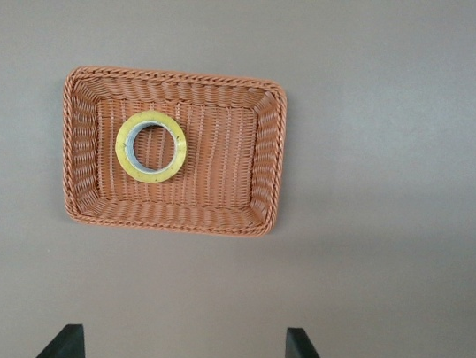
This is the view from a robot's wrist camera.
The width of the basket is 242 mm.
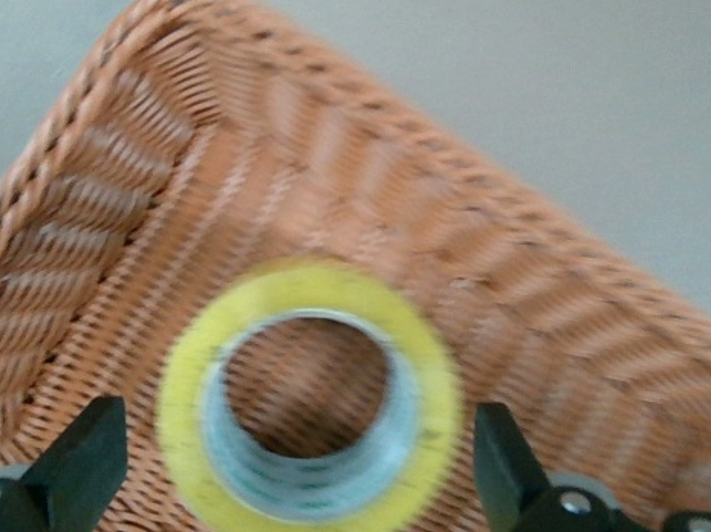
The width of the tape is 111 mm.
